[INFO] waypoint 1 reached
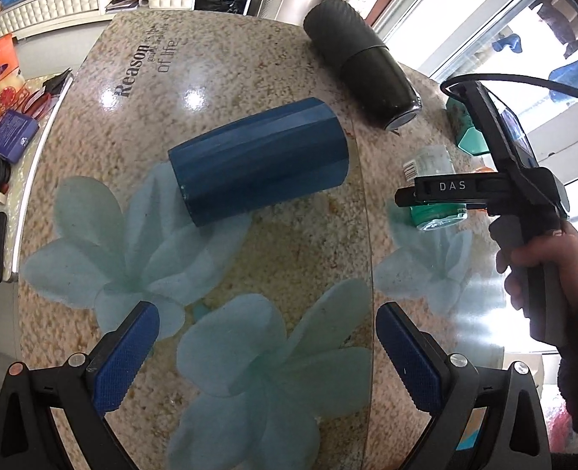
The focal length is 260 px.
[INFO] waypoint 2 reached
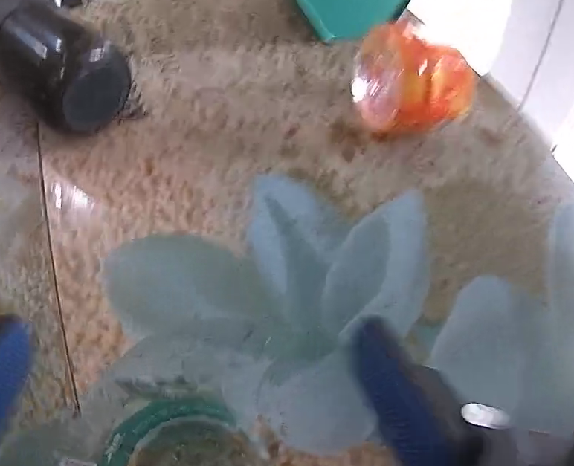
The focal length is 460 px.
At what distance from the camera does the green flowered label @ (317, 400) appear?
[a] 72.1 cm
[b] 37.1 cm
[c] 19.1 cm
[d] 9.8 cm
[c] 19.1 cm
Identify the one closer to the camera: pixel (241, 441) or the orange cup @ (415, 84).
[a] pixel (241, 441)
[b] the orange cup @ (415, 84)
[a] pixel (241, 441)
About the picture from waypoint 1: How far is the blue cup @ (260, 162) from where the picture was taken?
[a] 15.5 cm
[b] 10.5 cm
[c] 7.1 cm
[a] 15.5 cm
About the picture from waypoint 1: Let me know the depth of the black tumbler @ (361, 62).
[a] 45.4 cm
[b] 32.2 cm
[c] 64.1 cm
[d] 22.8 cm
[d] 22.8 cm
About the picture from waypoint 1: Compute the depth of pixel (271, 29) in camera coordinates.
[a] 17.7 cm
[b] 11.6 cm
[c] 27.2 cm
[c] 27.2 cm
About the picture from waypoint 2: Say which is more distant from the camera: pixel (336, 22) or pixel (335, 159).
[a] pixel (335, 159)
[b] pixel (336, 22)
[b] pixel (336, 22)
